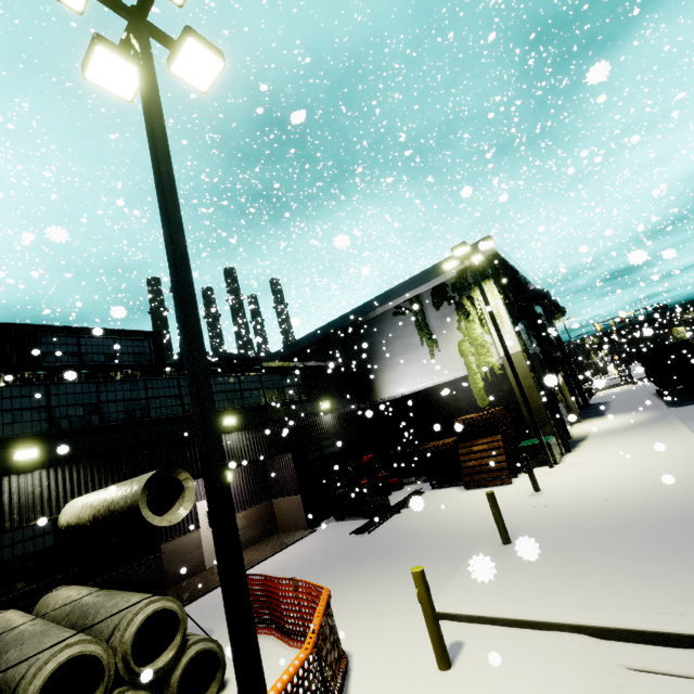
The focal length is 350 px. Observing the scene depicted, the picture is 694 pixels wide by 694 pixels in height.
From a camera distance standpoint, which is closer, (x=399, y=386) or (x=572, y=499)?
(x=572, y=499)

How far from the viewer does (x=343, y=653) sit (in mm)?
5535

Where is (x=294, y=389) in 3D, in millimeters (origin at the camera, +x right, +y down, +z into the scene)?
(-2697, 2197, 17797)

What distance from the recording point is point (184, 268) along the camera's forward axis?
13.0ft

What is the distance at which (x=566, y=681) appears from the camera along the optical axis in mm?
4250

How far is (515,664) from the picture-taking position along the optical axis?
187 inches

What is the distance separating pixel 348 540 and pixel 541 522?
649 centimetres

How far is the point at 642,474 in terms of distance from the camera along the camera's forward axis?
10203 mm

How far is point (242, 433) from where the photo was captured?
14469 millimetres

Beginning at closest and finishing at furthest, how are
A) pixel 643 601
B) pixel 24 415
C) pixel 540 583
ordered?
pixel 643 601 → pixel 540 583 → pixel 24 415

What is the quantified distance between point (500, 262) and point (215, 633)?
762 inches

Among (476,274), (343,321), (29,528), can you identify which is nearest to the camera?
(29,528)

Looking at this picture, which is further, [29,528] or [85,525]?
[29,528]

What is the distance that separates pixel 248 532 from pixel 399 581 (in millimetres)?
9421

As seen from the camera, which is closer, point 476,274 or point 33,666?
point 33,666

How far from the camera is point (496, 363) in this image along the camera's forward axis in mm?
17406

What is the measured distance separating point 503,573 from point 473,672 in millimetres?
2496

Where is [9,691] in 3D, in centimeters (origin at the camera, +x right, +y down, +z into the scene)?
(-452, 461, 464)

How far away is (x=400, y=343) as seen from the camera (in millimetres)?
20781

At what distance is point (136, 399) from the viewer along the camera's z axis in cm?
1198

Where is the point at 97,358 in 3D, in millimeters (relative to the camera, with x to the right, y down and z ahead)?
(-10253, 467, 14234)

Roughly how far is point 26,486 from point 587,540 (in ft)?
44.5

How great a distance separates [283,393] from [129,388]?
22.4 feet
